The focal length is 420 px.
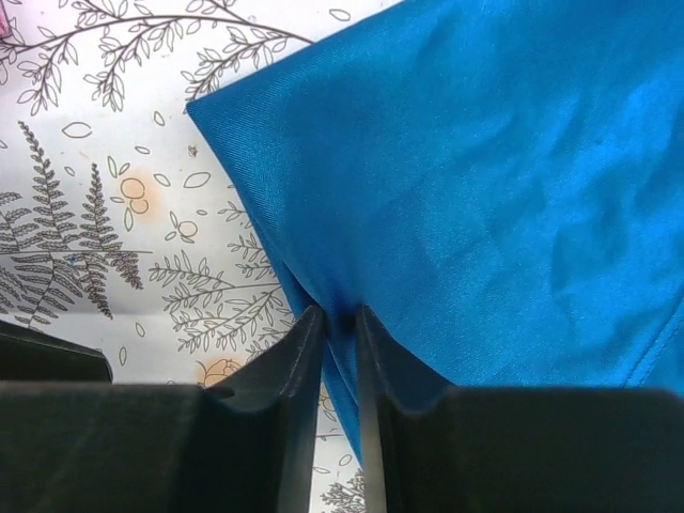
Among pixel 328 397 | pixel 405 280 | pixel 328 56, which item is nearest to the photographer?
pixel 328 56

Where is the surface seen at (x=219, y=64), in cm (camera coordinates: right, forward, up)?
(-4.1, 14.0, 6.6)

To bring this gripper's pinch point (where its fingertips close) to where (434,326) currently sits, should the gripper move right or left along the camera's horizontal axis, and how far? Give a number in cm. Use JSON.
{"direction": "right", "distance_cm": 3.6}

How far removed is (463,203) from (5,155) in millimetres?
166

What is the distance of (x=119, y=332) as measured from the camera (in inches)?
6.72

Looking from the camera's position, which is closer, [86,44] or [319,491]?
[86,44]

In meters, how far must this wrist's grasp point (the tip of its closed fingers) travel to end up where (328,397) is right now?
0.047

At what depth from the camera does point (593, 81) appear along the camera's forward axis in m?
0.137

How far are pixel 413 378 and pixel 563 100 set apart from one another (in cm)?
11.2

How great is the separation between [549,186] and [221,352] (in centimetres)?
14.0

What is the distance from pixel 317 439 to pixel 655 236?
155 mm

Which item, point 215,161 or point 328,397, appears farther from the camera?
point 328,397

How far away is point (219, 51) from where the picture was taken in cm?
13.9

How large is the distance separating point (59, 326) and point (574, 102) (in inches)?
8.35

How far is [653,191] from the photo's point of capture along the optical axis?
14.5 centimetres

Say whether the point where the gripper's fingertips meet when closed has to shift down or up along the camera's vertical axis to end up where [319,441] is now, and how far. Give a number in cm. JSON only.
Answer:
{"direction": "down", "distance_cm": 6.0}

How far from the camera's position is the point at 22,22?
13.8cm

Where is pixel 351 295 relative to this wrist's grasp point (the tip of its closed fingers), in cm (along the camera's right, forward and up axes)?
(0.5, 0.5, 0.7)

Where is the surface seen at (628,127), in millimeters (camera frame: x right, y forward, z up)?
(97, 140, 45)

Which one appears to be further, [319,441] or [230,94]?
[319,441]

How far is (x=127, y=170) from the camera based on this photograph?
15.1 centimetres

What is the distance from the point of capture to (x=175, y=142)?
0.486ft

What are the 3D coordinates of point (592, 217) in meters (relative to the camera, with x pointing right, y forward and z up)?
(0.089, 0.149, 0.016)

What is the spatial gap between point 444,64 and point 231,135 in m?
0.073

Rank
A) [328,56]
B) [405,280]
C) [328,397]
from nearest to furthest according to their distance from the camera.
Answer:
[328,56] < [405,280] < [328,397]

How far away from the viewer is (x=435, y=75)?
0.136 metres

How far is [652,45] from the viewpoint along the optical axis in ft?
0.434
